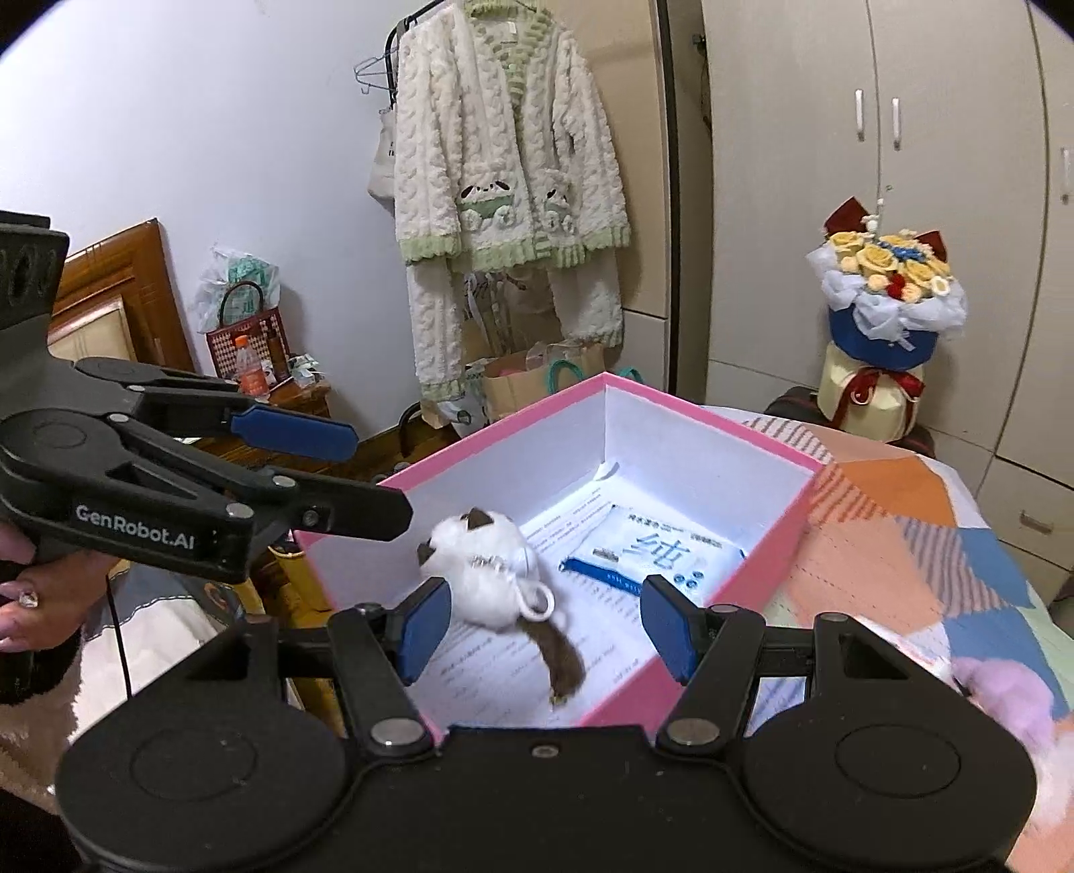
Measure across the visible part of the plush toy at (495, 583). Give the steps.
Real size ≈ 14.6 cm
Endpoints: (445, 518), (577, 689)
Apparent size = √((577 − 445)² + (689 − 518)²) = 216 px
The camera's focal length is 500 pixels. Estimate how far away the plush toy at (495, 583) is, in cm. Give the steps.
Depth = focal length × real size ÷ apparent size = 500 × 14.6 ÷ 216 = 33.8 cm
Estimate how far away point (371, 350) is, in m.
1.583
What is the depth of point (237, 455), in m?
1.045
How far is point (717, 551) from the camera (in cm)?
36.5
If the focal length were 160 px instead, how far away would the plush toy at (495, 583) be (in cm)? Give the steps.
Depth = focal length × real size ÷ apparent size = 160 × 14.6 ÷ 216 = 10.8 cm
